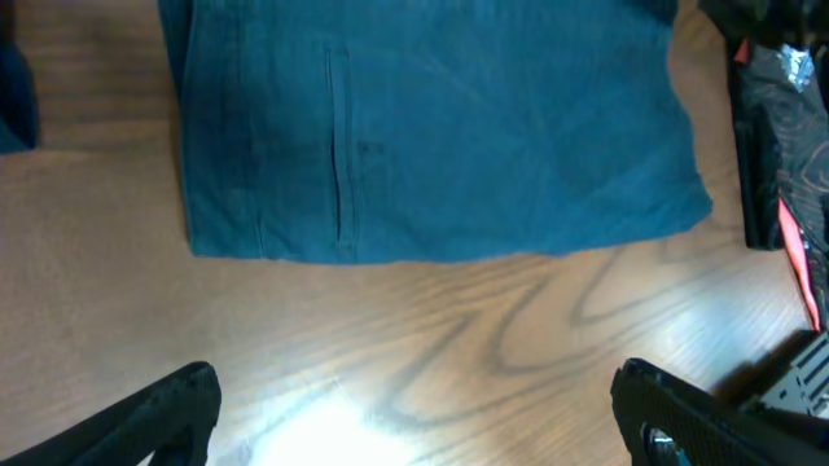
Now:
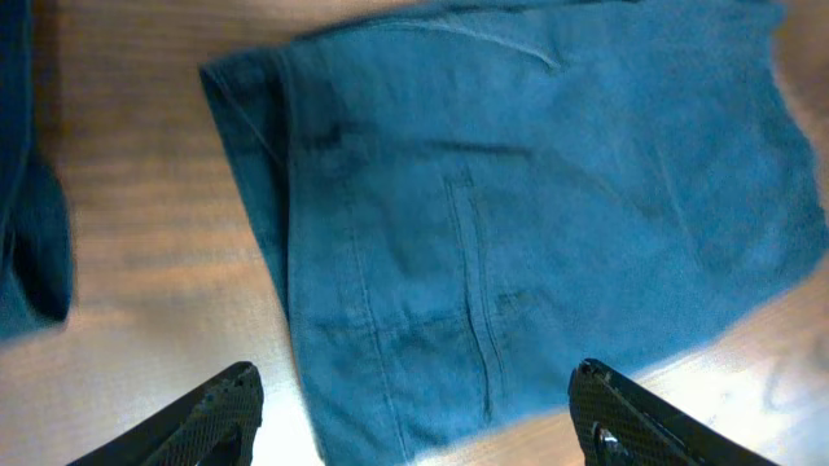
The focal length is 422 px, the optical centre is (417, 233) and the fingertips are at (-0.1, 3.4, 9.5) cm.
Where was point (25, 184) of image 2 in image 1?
out of view
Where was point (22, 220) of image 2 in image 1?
out of view
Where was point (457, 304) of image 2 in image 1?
[323, 141]
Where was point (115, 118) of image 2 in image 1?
[58, 15]
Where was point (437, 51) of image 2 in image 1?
out of view
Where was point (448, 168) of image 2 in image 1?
[329, 41]
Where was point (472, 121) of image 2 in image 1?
[355, 16]
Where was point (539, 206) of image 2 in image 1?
[405, 83]
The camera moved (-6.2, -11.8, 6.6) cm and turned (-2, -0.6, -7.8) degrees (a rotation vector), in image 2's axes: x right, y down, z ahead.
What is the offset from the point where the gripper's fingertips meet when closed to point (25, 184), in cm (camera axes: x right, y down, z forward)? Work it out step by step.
Same point in image 1: out of view, so can't triangulate
Depth ≈ 16.1 cm
Right of the camera ≈ -15.2 cm
Down from the camera ≈ -1.9 cm
From the fingertips = (right, down, depth) - fingertips = (-15.2, -1.9, 16.1) - (-0.1, 3.4, 9.5) = (-15.1, -5.3, 6.6) cm
Would the fingertips close on that exact spot? no
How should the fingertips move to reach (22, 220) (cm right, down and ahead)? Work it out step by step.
Same point in image 1: out of view, so can't triangulate
Depth ≈ 15.9 cm
Right of the camera ≈ -15.1 cm
Down from the camera ≈ -0.5 cm
From the fingertips = (right, down, depth) - fingertips = (-15.1, -0.5, 15.9) - (-0.1, 3.4, 9.5) = (-15.0, -3.9, 6.4) cm
Would the fingertips close on that exact spot? no
